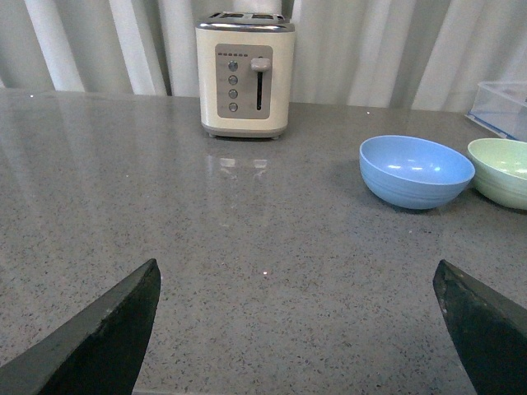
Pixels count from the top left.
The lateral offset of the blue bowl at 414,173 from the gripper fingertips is 21 cm right.
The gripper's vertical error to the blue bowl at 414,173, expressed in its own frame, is 13 cm down.
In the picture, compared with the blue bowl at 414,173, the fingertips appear lower.
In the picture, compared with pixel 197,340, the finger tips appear higher.
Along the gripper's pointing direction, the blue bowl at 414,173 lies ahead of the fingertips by 35 cm.
